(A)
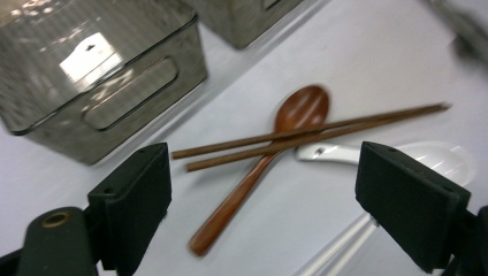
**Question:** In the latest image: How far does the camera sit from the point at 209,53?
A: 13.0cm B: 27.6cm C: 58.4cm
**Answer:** B: 27.6cm

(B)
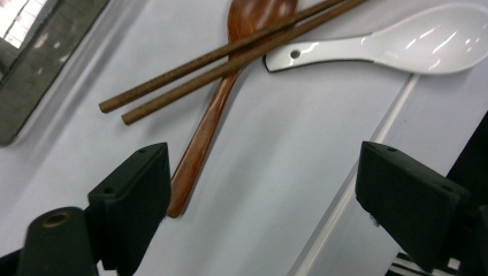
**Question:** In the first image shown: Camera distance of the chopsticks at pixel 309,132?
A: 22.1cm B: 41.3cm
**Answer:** A: 22.1cm

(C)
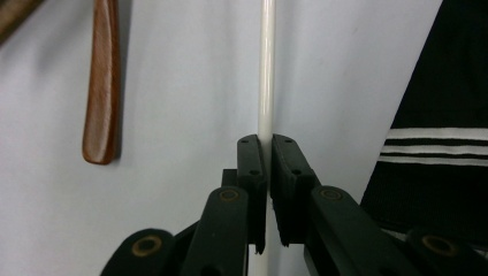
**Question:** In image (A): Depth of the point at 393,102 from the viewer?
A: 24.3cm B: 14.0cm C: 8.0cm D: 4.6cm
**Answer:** A: 24.3cm

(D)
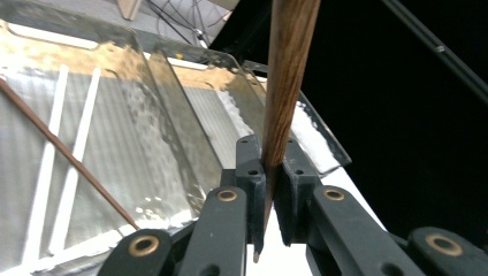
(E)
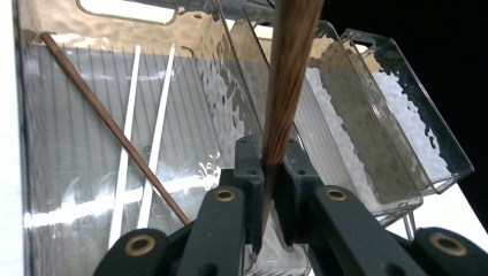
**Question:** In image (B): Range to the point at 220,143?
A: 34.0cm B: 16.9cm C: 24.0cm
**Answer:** B: 16.9cm

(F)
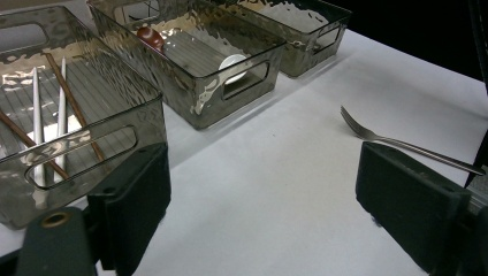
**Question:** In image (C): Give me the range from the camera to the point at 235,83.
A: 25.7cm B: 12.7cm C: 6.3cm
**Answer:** B: 12.7cm

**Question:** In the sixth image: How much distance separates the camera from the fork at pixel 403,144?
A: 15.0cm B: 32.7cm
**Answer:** B: 32.7cm

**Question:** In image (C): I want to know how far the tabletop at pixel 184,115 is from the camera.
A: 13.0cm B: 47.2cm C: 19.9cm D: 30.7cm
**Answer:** A: 13.0cm

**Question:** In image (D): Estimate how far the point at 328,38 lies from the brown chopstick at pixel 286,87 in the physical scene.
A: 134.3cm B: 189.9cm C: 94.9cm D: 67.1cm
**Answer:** A: 134.3cm

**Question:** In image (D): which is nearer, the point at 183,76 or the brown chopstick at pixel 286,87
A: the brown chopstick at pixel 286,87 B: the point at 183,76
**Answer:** A: the brown chopstick at pixel 286,87

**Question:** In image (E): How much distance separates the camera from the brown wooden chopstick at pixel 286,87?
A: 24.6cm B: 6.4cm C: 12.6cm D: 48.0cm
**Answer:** B: 6.4cm

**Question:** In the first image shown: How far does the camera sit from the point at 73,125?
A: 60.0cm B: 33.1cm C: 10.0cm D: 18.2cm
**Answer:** D: 18.2cm

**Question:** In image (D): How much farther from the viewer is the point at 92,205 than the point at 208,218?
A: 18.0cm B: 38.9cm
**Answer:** A: 18.0cm

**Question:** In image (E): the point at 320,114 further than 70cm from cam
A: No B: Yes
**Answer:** A: No

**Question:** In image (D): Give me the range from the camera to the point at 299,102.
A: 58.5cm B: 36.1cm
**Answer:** A: 58.5cm

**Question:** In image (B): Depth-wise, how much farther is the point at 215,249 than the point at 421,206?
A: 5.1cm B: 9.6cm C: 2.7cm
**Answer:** B: 9.6cm

